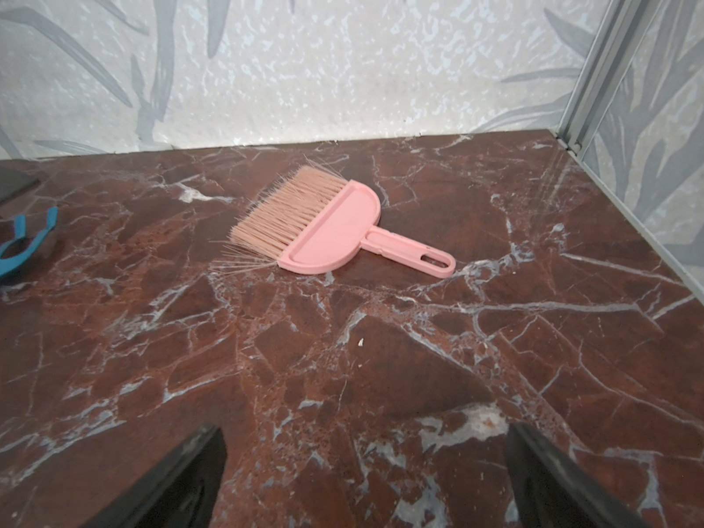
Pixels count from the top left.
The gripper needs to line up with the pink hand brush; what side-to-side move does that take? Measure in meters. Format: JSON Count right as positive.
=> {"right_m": -0.051}
